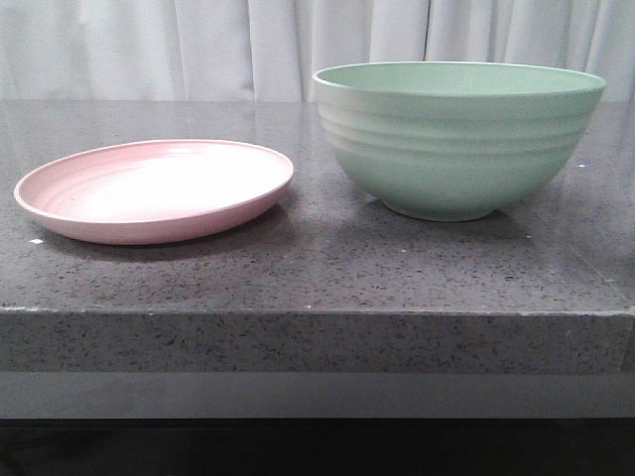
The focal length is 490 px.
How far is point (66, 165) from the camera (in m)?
0.40
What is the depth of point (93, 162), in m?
0.42
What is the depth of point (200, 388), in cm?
29.3
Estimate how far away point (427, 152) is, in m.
0.29
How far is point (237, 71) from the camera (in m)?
0.82
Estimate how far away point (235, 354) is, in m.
0.26
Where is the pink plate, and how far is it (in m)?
(90, 196), 0.394 m
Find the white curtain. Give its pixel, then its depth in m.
(51, 50), 0.804 m
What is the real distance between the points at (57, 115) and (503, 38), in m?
0.78
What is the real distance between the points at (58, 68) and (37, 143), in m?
0.14
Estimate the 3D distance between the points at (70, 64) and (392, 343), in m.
0.79
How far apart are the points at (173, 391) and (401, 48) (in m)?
0.68
